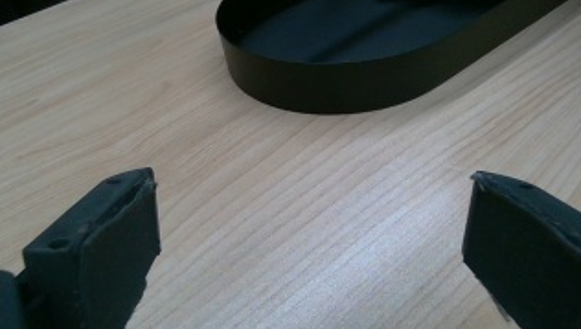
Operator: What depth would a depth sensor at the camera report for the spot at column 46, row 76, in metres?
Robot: about 0.288 meters
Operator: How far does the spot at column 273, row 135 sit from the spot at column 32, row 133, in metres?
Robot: about 0.153 meters
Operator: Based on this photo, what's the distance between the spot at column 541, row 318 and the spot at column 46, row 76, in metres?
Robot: about 0.326 meters
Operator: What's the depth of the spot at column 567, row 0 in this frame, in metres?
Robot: about 0.265 meters
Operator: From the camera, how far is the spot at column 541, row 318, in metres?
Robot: about 0.074 meters
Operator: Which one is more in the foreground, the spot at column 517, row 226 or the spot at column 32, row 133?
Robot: the spot at column 517, row 226
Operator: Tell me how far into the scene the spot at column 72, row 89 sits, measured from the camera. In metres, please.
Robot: about 0.268 meters
